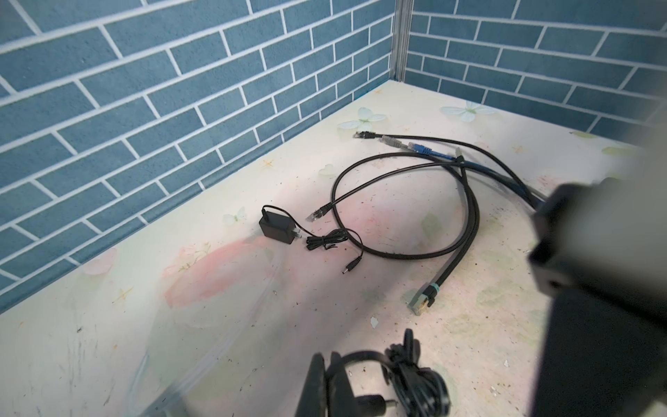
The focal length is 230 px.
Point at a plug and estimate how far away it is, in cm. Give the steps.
Position in the image: (279, 226)
Edges: (259, 220), (298, 233)
Size in the image = √((298 - 259)² + (233 - 220)²) = 41 px
Actual size ≈ 6.2 cm
Distance from the camera = focal length × actual size / size in the image = 230 × 6.2 / 41 = 34.8 cm
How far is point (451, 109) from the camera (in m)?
0.548
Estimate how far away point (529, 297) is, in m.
0.281
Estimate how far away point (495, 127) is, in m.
0.488
